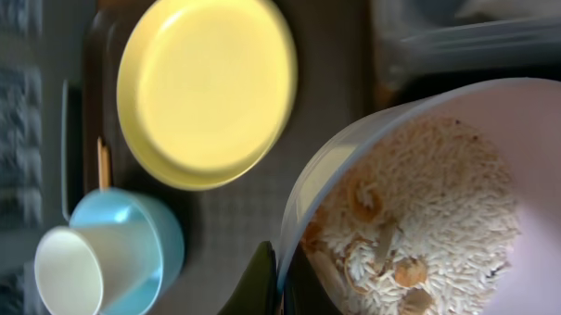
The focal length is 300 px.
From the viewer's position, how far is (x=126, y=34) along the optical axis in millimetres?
320

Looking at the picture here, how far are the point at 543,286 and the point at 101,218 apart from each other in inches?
13.31

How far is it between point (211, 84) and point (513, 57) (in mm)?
226

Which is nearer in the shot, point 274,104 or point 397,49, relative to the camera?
point 397,49

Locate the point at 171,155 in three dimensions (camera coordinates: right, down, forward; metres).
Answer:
(-0.107, -0.002, 0.291)

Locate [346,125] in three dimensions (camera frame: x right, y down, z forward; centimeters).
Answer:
(5.3, -2.6, 24.3)

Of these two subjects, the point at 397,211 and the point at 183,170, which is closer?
the point at 397,211

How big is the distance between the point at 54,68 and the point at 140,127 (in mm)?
111

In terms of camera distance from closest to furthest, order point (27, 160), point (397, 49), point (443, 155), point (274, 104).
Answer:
point (443, 155), point (397, 49), point (274, 104), point (27, 160)

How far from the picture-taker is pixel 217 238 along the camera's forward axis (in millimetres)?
286

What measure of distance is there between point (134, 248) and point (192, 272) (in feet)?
0.22

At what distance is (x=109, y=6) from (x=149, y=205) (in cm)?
23.0

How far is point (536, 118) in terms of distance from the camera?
0.09 m

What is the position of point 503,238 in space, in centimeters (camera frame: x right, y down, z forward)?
(7.6, 2.8, 10.3)

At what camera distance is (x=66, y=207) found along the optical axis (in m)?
0.31

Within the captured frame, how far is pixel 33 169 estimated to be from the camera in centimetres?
28.9

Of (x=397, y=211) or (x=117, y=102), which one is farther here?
(x=117, y=102)

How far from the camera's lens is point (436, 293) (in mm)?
103

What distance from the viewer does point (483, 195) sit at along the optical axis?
3.97 inches

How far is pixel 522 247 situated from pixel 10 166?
1.228 ft

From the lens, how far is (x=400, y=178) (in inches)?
3.89

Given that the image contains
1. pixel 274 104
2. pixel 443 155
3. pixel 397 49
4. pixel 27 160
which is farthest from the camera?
pixel 27 160

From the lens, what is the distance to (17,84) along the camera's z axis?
0.898ft
